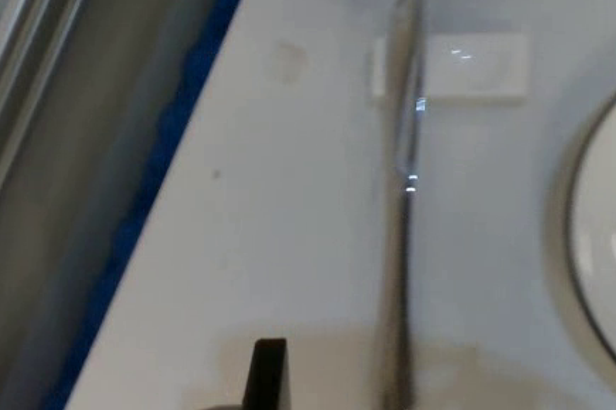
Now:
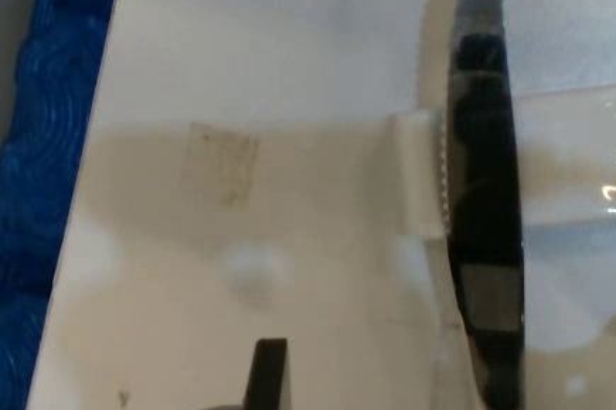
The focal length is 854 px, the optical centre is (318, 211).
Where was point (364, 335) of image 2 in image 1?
[342, 156]
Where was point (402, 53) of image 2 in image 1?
[385, 15]
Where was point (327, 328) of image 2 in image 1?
[324, 150]
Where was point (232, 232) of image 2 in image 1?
[285, 96]
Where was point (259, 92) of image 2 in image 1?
[311, 28]
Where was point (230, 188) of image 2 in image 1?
[288, 74]
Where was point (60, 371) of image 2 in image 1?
[185, 159]
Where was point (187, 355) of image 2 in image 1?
[251, 157]
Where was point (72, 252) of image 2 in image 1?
[203, 99]
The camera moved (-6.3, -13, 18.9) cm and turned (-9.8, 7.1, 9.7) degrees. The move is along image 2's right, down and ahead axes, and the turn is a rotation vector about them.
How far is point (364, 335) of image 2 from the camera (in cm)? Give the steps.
Match in image 1: (342, 156)
Lens distortion: small
Corrected for the turn = (342, 156) rotated by (9.8, -7.1, -9.7) degrees = (213, 12)
Parallax in y = 12 - 335 = -323 px
Pixels from centre = 12 - 211 = -199 px
Depth = (focal length * move down - pixels from centre * move ahead) / parallax = (854 * (-13) - (-199) * 18.9) / (-323) = (-11102 - (-3761.1)) / (-323) = -7340.9 / (-323) = 22.7 cm
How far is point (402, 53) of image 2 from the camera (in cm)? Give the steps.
Match in image 1: (385, 15)
Lens distortion: small
Corrected for the turn = (385, 15) rotated by (9.8, -7.1, -9.7) degrees = (231, -146)
Parallax in y = -146 - 53 = -199 px
Pixels from centre = -146 - 211 = -357 px
Depth = (focal length * move down - pixels from centre * move ahead) / parallax = (854 * (-13) - (-357) * 18.9) / (-199) = (-11102 - (-6747.3)) / (-199) = -4354.7 / (-199) = 21.9 cm
